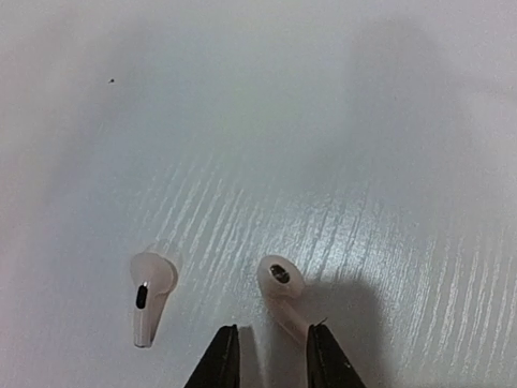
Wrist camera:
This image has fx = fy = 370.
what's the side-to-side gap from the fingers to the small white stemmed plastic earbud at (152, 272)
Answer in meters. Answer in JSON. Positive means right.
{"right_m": -0.038}
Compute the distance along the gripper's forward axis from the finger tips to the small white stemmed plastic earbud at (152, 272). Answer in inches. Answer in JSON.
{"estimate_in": 0.8}
